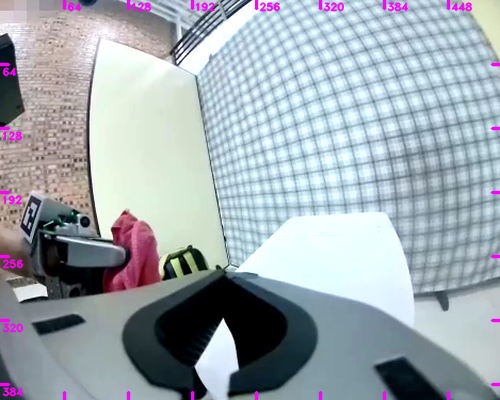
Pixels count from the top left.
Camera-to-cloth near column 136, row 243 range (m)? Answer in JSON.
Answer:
{"result_m": 0.139}
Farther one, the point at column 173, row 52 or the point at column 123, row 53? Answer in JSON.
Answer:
{"result": "point at column 173, row 52"}
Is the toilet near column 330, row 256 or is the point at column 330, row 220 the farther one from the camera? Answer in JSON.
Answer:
{"result": "point at column 330, row 220"}
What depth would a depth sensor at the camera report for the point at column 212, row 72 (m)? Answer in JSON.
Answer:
{"result_m": 1.029}
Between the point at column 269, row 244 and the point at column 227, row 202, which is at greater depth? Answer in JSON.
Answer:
{"result": "point at column 227, row 202"}
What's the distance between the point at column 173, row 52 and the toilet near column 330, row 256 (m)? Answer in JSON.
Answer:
{"result_m": 4.243}
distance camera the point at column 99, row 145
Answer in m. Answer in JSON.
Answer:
{"result_m": 0.572}
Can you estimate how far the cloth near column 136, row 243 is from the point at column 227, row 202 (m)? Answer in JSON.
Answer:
{"result_m": 1.032}
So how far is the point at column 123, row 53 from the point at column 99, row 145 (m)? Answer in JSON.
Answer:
{"result_m": 0.726}
